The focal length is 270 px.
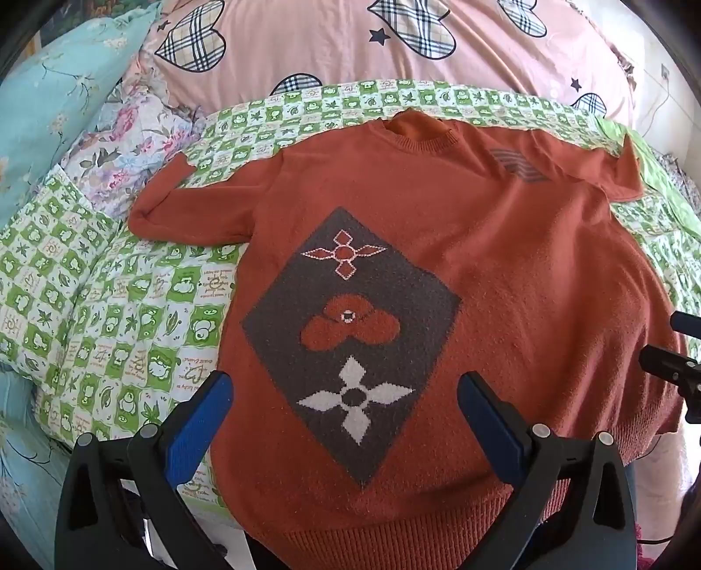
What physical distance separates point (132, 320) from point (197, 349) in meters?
0.117

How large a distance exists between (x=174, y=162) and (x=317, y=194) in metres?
0.335

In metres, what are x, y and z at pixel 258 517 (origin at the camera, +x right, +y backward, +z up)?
(-0.057, -0.127, -0.146)

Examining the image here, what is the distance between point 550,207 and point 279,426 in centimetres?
36.3

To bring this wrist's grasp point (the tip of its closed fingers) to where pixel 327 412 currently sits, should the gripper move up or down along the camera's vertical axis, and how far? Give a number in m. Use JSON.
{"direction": "down", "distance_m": 0.042}

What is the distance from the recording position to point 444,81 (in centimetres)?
44.1

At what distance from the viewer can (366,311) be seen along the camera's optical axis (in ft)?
0.678

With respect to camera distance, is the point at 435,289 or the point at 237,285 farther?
the point at 237,285

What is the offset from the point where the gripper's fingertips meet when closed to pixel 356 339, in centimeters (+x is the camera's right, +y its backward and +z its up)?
(0.9, -6.3, 0.3)

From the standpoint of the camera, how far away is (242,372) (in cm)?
18.7

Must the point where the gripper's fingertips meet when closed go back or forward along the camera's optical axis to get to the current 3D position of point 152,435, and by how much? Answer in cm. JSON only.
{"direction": "back", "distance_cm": 7.1}

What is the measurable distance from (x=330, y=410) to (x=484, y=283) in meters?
0.159

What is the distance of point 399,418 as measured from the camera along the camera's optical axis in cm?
15.7

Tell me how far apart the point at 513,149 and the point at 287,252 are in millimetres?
405

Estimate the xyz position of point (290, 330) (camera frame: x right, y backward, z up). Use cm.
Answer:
(-4.1, -20.4, -2.7)

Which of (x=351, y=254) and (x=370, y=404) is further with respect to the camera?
(x=351, y=254)

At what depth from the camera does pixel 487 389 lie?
0.086 m

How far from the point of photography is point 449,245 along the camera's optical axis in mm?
237

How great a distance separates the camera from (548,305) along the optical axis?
0.185 m

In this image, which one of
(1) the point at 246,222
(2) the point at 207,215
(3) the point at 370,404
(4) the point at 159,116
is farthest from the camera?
(4) the point at 159,116

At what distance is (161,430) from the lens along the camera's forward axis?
6.2cm

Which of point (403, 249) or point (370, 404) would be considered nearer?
point (370, 404)

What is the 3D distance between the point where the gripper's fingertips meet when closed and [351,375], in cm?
5.1

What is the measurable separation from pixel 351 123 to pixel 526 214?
338mm

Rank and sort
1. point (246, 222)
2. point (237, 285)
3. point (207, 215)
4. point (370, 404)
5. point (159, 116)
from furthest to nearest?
point (159, 116) > point (207, 215) > point (246, 222) > point (237, 285) > point (370, 404)

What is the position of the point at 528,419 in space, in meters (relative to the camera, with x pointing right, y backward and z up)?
(0.126, -0.140, -0.086)

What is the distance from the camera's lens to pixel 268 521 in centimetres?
12.5
